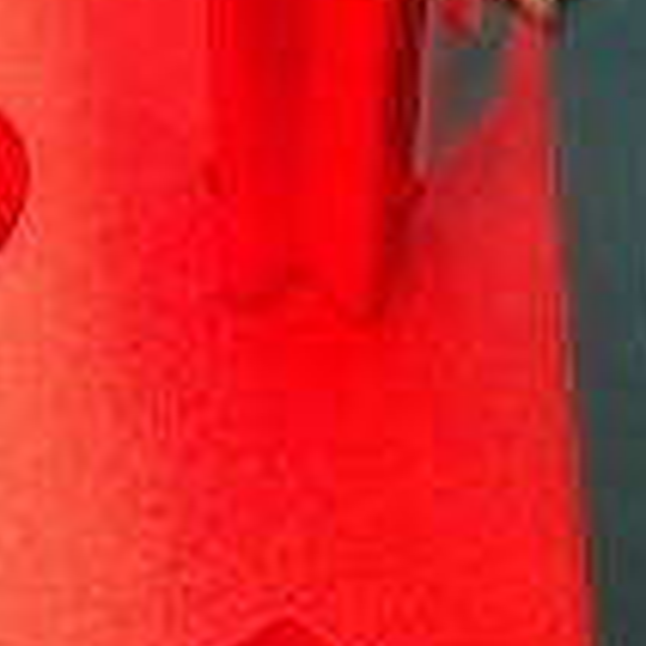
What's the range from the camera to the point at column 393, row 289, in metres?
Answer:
0.157 m
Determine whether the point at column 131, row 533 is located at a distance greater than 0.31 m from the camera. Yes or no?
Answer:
no
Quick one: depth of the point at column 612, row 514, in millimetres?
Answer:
196 mm
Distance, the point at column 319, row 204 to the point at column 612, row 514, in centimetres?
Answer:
9.1 cm
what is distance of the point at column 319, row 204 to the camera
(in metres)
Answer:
0.143 m
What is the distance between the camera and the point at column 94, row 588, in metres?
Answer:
0.135 m
